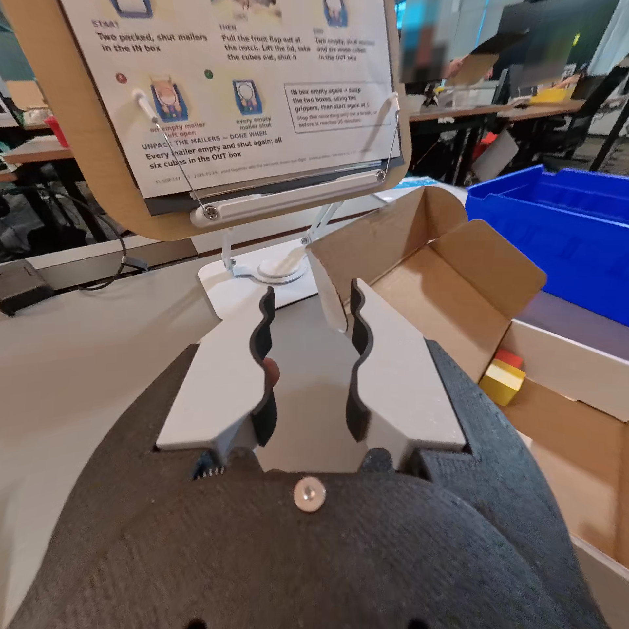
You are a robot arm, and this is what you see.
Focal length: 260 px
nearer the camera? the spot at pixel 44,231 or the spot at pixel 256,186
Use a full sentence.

When the spot at pixel 44,231 and the spot at pixel 256,186 are compared by distance to the camera, the closer is the spot at pixel 256,186.

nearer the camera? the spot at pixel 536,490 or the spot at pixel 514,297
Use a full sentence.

When the spot at pixel 536,490 and the spot at pixel 514,297 are compared by distance to the camera, the closer is the spot at pixel 536,490.

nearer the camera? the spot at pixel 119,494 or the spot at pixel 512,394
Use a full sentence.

When the spot at pixel 119,494 and the spot at pixel 512,394 are compared by distance to the camera, the closer is the spot at pixel 119,494.

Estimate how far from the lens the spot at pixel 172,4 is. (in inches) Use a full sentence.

The estimated depth of the spot at pixel 172,4 from the camera is 7.9 in.

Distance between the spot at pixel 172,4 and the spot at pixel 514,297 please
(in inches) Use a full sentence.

The 3D distance between the spot at pixel 172,4 and the spot at pixel 514,297 comes to 13.9 in.

